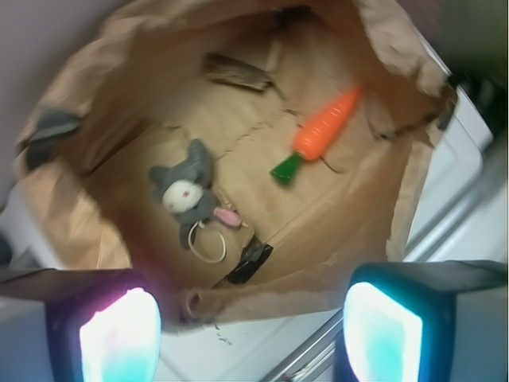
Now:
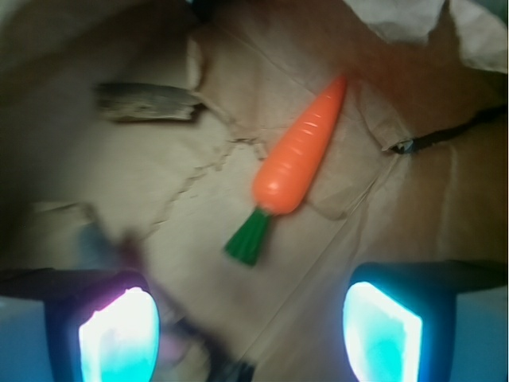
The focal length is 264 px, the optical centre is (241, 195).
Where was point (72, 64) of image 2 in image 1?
[199, 37]
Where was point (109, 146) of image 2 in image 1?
[204, 95]
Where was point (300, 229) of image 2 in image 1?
[314, 173]
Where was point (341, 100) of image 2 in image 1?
[357, 100]
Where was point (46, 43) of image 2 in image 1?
[199, 23]
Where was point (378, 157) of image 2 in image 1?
[371, 139]
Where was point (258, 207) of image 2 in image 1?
[296, 151]
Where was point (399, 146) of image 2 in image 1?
[385, 135]
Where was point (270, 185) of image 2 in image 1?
[306, 139]
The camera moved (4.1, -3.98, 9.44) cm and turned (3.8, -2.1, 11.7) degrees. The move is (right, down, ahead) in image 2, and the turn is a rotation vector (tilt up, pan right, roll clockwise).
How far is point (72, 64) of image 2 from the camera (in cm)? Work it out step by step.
Same point in image 1: (199, 37)
Lens distortion: too large to triangulate
Depth ≈ 14.0 cm
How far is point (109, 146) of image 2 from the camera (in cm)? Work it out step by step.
Same point in image 1: (204, 95)
Lens distortion: small
Without the rotation = (204, 95) rotated by (-3.8, 2.1, -11.7) degrees = (197, 123)
Disparity in x = 197 - 109 = 88 px
Pixels from centre = 197 - 241 = -44 px
Depth = (focal length · move right - pixels from centre · move ahead) / disparity = (264 · 4.1 - (-44) · 9.44) / 88 = (1082.4 - (-415.36)) / 88 = 1497.76 / 88 = 17.0 cm
